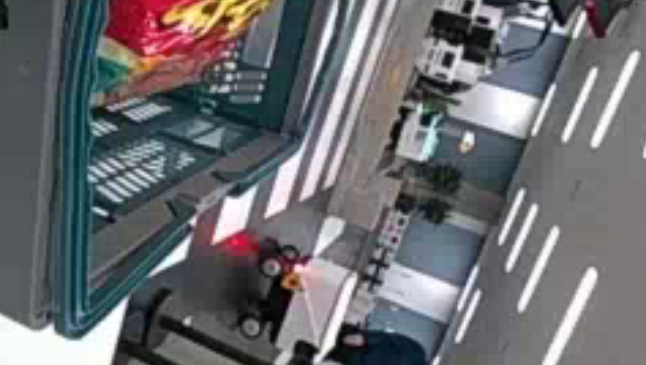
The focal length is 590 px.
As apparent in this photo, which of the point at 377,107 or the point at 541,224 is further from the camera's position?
the point at 541,224

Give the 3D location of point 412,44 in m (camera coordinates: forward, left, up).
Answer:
(7.425, -1.047, 1.656)

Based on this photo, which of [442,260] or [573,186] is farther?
[442,260]

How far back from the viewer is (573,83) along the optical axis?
11646 millimetres

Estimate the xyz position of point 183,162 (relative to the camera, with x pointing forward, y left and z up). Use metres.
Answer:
(0.367, 0.088, 0.013)

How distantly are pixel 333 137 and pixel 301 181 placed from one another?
2.753 feet

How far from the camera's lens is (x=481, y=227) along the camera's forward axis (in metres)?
14.577

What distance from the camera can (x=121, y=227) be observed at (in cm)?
27.2

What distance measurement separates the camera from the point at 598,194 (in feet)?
23.412

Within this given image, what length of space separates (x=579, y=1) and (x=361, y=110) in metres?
2.220

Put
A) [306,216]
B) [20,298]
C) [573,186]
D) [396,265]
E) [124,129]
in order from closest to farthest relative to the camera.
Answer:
1. [20,298]
2. [124,129]
3. [306,216]
4. [573,186]
5. [396,265]

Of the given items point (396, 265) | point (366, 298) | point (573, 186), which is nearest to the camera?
point (573, 186)

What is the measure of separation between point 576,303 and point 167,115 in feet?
21.166

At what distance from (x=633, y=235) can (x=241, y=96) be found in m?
5.807

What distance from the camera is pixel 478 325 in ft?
36.902

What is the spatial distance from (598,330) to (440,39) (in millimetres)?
4880

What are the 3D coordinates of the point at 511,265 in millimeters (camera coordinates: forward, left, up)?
(10582, -3120, -1418)

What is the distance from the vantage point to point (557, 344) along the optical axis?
6285 mm

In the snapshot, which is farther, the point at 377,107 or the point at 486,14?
the point at 486,14

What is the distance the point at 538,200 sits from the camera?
1069.0 cm

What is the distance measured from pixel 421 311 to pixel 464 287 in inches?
47.95

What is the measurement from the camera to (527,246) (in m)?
9.899

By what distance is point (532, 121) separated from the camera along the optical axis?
1417.8 cm
